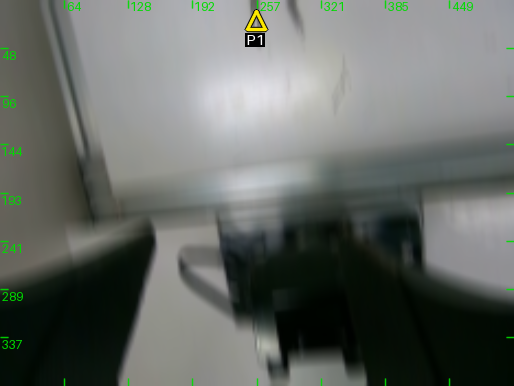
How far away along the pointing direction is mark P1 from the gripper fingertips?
Roughly 228 millimeters
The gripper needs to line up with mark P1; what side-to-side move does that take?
4 millimeters to the right
